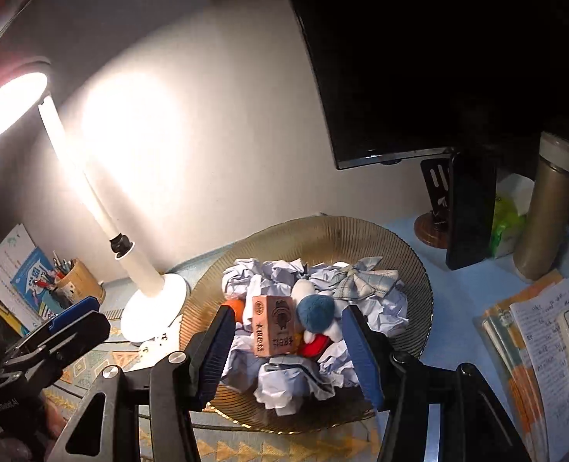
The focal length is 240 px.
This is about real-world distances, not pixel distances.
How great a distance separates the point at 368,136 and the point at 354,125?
18 millimetres

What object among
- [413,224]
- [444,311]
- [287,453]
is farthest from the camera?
[413,224]

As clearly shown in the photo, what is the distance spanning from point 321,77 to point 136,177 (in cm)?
32.7

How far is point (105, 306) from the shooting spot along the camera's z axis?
42.8 cm

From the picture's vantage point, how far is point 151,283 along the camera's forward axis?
375mm

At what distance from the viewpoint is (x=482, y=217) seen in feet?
0.77

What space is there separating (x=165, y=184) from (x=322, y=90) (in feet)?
0.93

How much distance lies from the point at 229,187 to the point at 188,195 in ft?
0.24

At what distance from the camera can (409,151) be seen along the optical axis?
0.22m

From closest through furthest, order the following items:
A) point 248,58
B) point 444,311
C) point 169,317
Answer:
point 444,311 < point 248,58 < point 169,317

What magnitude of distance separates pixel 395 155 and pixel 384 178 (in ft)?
0.45

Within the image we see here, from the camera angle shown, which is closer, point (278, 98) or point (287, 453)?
point (287, 453)

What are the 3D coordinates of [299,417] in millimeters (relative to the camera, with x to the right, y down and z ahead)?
(13, 154, 153)

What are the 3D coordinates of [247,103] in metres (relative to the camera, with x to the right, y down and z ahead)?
(-0.051, -0.176, 0.291)

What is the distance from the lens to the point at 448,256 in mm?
270

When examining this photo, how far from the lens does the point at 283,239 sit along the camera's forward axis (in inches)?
13.47

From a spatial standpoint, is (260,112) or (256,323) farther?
(260,112)

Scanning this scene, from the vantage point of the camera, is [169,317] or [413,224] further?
[413,224]

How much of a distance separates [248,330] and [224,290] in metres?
0.06

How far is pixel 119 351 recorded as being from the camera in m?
0.31

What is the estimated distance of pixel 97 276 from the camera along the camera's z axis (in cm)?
47.2

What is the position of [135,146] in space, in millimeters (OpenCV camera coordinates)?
(-236, -140, 312)

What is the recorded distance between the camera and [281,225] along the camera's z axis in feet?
1.12
